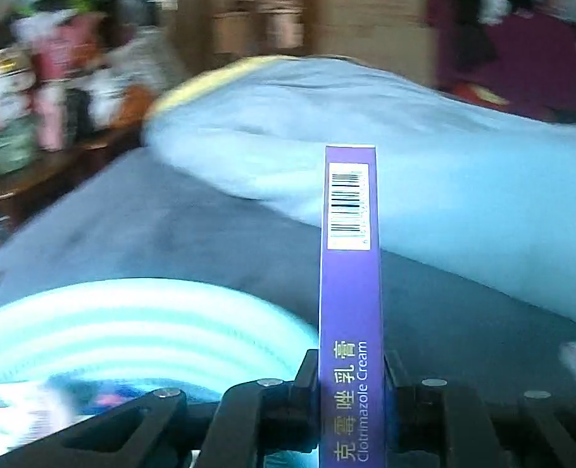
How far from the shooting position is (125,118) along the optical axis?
1.781 m

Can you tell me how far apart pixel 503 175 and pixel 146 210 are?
579 millimetres

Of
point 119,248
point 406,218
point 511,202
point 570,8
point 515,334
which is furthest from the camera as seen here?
point 570,8

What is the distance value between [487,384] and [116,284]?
35.9cm

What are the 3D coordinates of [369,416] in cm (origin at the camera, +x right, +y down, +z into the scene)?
(2.1, 4.8, 11.6)

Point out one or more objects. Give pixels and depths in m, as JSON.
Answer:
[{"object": "bed", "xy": [234, 244], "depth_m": 0.681}, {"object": "slim purple box", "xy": [350, 313], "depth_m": 0.132}, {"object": "rumpled light blue quilt", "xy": [475, 189], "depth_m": 0.562}, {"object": "pale turquoise basket", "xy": [106, 313], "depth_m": 0.393}]

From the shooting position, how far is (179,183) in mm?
909

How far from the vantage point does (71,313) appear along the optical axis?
0.385 m

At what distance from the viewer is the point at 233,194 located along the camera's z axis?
82.8 cm

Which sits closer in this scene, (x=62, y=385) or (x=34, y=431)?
(x=34, y=431)

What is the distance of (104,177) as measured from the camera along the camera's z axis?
0.973 metres

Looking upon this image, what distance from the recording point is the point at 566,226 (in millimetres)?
490

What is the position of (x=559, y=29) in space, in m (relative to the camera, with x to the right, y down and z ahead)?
(0.954, -0.760, 1.386)

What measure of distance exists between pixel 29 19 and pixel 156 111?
3.066 ft

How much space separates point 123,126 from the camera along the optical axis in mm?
1768

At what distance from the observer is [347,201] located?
0.151 metres

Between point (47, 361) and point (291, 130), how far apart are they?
1.973 ft

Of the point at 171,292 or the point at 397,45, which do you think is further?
the point at 397,45
